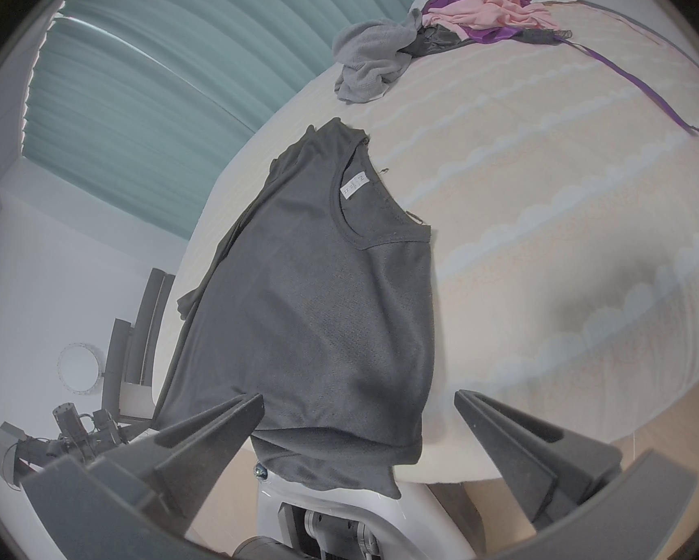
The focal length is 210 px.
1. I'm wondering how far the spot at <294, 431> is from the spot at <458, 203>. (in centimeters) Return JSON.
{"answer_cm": 20.8}
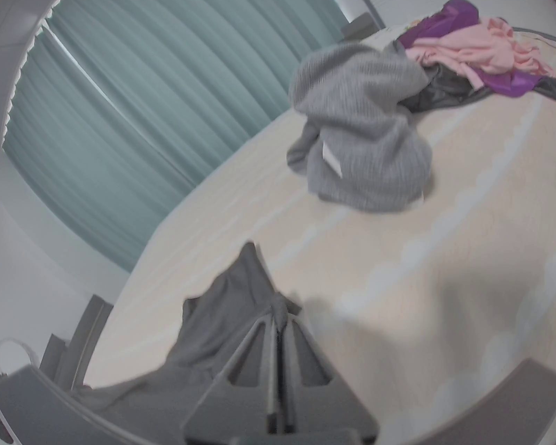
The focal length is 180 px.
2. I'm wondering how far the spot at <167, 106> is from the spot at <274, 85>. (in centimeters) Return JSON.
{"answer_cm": 78.7}
